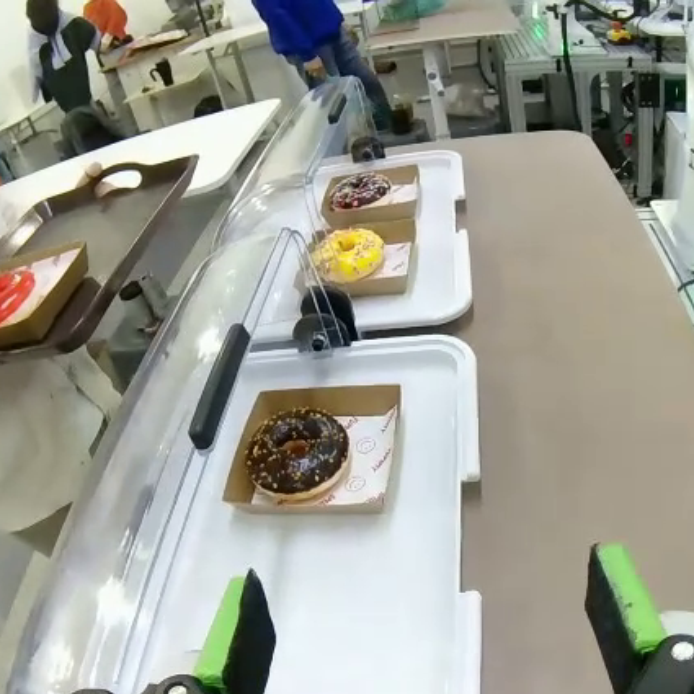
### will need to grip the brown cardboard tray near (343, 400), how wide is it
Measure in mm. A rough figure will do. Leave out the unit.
146

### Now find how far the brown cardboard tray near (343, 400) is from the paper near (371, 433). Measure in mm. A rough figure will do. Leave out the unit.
43

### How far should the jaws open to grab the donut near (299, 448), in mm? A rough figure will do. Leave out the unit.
91

